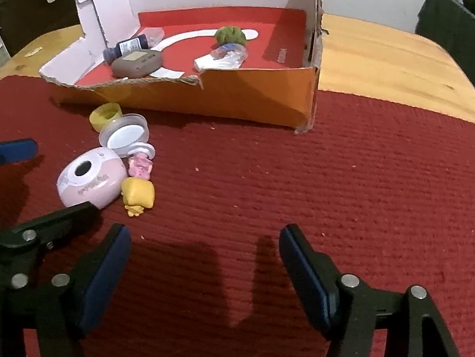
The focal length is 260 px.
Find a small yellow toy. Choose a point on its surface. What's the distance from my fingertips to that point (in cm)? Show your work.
Where the fingertips would meet: at (205, 232), depth ~ 12.9 cm
Small yellow toy: at (137, 191), depth ~ 15.0 cm
Forward = object depth - fingertip depth = 15.0 - 12.9 = 2.1 cm
Right of the fingertips ~ -4.1 cm
Down from the fingertips ~ -1.8 cm
Total distance = sqrt(forward**2 + right**2 + down**2) = sqrt(2.1**2 + (-4.1)**2 + (-1.8)**2) = 4.9 cm
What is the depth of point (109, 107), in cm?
22.4
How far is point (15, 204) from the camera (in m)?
0.180
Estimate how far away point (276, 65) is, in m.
0.242
